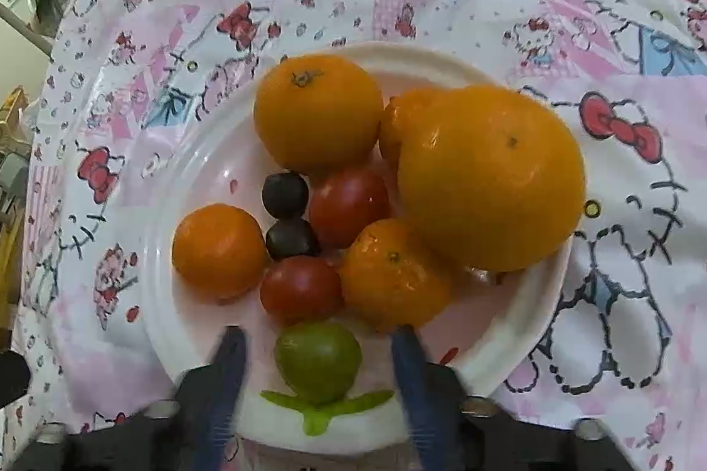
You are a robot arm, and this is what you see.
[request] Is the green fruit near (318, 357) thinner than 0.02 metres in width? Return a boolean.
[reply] False
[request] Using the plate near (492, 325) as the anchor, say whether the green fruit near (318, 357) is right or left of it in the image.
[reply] Left.
